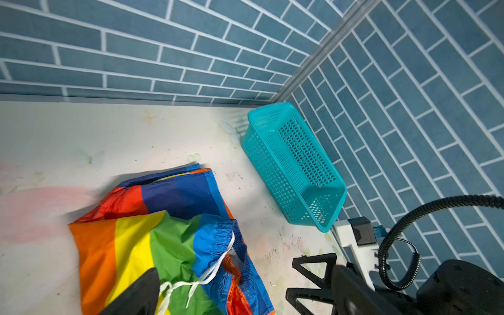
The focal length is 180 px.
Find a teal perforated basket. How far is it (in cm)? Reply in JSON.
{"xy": [296, 169], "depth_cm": 66.9}
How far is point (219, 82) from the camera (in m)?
0.51
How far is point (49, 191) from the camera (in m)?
0.27
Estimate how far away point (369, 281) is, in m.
0.23
